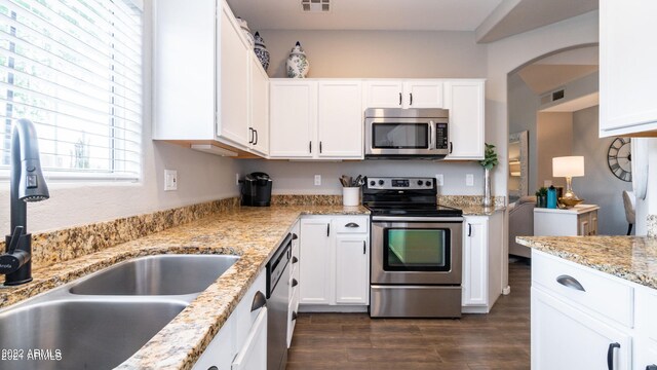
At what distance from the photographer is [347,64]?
3059 millimetres

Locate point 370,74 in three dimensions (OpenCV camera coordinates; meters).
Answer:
(0.42, -1.13, 3.06)

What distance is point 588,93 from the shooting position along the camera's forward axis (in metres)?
4.93

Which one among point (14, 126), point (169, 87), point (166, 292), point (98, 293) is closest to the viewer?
point (14, 126)

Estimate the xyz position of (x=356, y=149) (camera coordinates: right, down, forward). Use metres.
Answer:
(0.26, -0.33, 2.77)

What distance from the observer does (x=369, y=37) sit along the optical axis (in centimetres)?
306

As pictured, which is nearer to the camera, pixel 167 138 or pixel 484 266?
pixel 167 138

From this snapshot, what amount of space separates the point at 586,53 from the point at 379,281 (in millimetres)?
4009

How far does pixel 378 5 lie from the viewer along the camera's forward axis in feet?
8.56

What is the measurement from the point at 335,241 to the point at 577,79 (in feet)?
17.9

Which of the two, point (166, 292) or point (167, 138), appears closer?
point (166, 292)

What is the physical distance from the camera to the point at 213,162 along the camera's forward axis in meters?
2.27

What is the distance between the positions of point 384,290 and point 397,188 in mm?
990

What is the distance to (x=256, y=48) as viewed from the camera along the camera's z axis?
2.63 m

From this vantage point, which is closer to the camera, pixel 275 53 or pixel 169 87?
pixel 169 87

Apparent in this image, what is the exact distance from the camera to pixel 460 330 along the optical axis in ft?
7.50

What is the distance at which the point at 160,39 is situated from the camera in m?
1.49

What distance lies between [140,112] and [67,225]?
629 mm

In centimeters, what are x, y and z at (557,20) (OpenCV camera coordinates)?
(206, -148, 270)

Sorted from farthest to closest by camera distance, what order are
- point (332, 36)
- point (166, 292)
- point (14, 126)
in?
point (332, 36) > point (166, 292) > point (14, 126)

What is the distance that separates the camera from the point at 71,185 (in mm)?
1044

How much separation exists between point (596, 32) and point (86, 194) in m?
3.88

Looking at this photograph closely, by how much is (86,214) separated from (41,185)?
1.56ft
